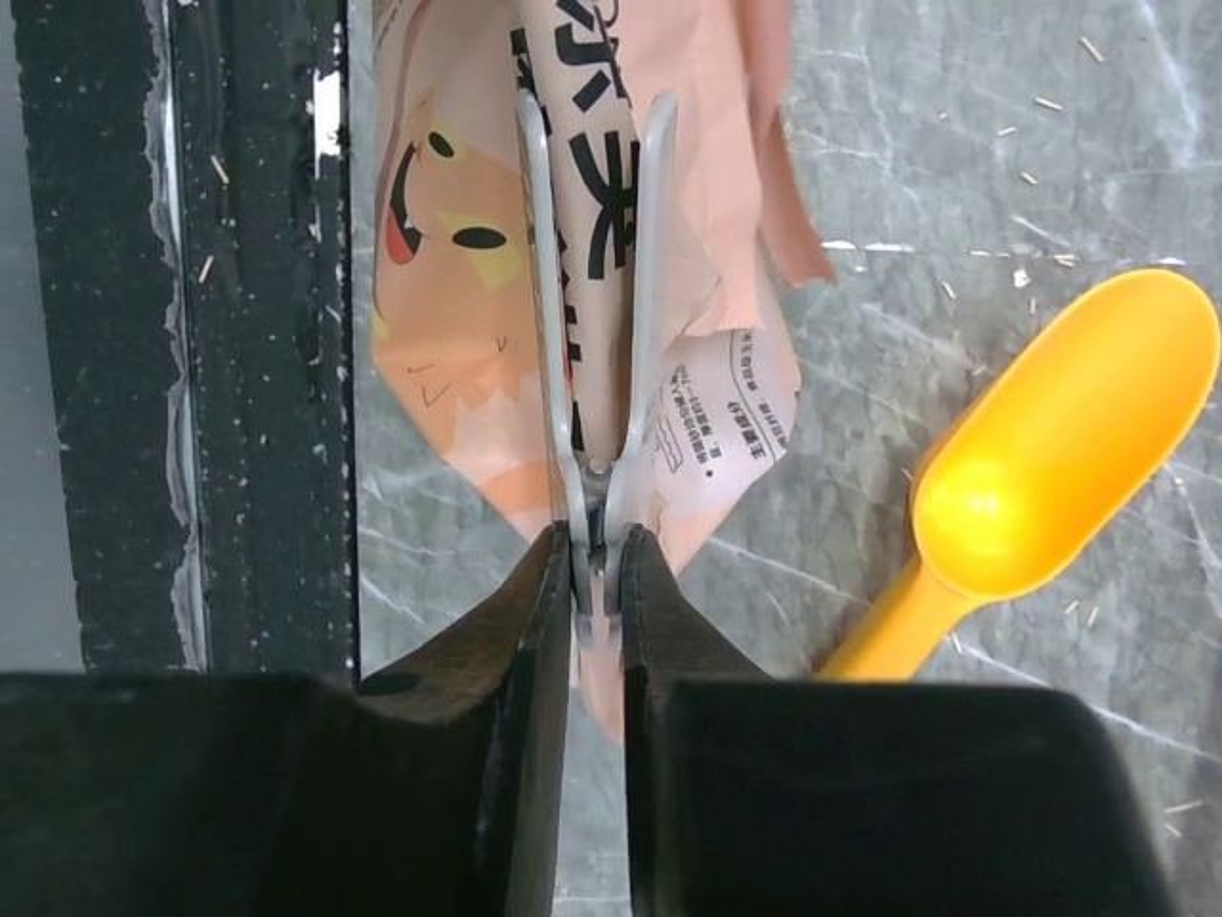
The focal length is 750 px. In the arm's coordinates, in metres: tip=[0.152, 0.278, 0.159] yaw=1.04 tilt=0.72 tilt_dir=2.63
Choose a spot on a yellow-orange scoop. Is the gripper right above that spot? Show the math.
Yellow-orange scoop: pixel (1104, 392)
Spot straight below the gripper: (598, 547)
Error right in the picture ≈ 0.161 m
Error up in the picture ≈ 0.025 m
Picture right, in the arm's axes = (cos(yaw), sin(yaw)) = (cos(1.04), sin(1.04)) = (0.506, 0.862)
Picture up, in the arm's axes = (-sin(yaw), cos(yaw)) = (-0.862, 0.506)
Move = error right × picture right + error up × picture up = 0.161 × (0.506, 0.862) + 0.025 × (-0.862, 0.506) = (0.060, 0.151) m
Target = tip + move = (0.152, 0.278) + (0.060, 0.151) = (0.212, 0.429) m
Length of the move = √(0.060² + 0.151²) = 0.162 m
Lined up (within 0.02 m)? 0.162 ≥ 0.02, so no
